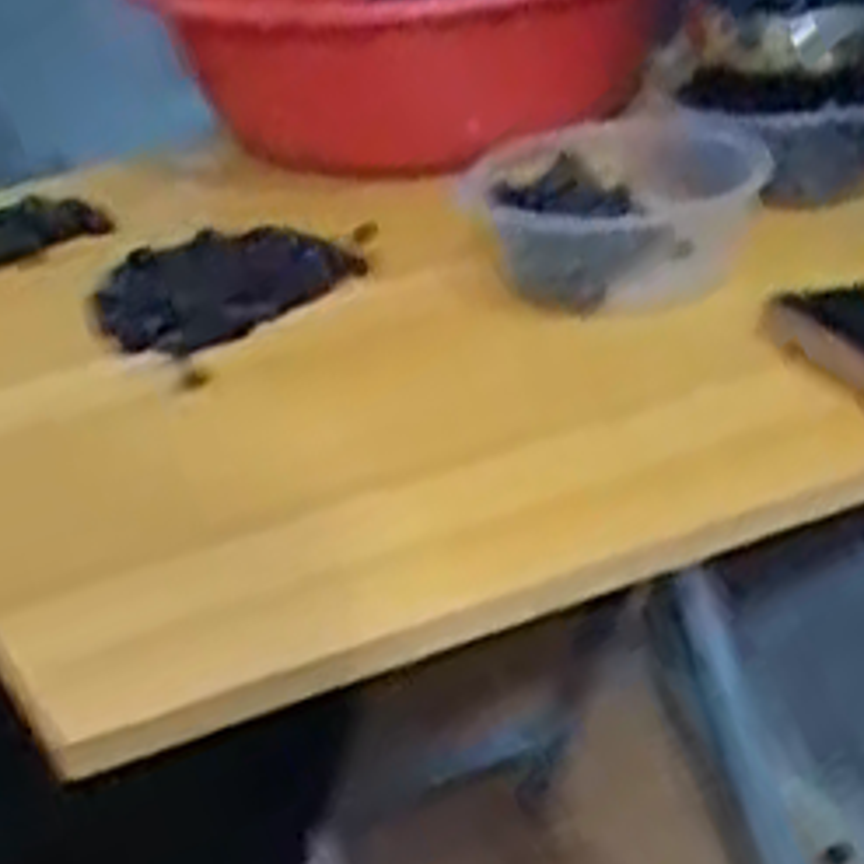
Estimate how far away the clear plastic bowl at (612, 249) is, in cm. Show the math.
Endpoints: (475, 215), (772, 157)
Actual size ≈ 15.7 cm
Apparent size = sqrt((772 - 475)^2 + (215 - 157)^2) = 303 px
Focal length ≈ 2040 px
Distance = focal length * actual size / apparent size = 2040 * 15.7 / 303 = 105.7 cm
